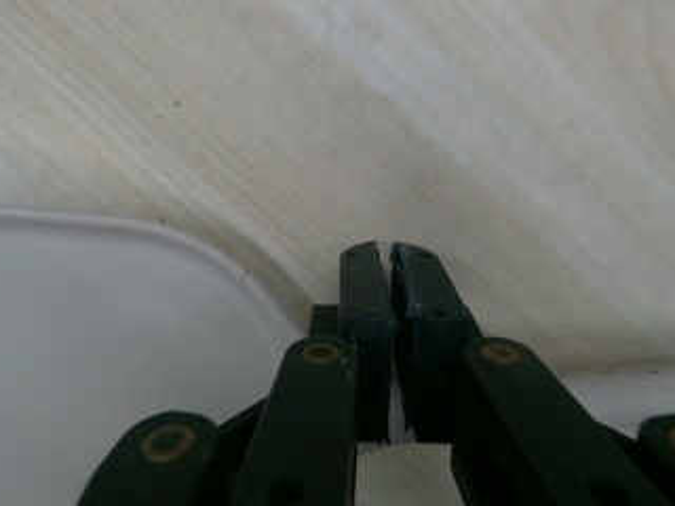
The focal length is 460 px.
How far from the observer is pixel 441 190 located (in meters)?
0.118

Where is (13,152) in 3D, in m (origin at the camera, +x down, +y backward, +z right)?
(-0.024, -0.112, -0.079)

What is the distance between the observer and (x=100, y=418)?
9.1 centimetres

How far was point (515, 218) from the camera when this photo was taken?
119 mm

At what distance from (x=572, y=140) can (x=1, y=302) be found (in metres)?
0.137

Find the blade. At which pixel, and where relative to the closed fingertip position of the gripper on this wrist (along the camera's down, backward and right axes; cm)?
(58,348), offset (1.3, 2.1, -6.6)

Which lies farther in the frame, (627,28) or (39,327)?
(627,28)

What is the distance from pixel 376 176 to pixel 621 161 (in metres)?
0.066

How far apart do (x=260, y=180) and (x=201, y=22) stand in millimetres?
42

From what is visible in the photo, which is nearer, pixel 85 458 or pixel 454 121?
pixel 85 458

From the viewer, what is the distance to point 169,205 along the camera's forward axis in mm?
114

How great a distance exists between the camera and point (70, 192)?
11.3cm

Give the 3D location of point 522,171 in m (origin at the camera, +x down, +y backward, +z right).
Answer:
(-0.021, -0.119, 0.048)

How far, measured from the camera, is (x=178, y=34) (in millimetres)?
114

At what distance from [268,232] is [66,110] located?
0.058m

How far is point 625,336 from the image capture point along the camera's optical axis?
121 mm

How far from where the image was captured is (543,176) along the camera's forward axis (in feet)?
0.391
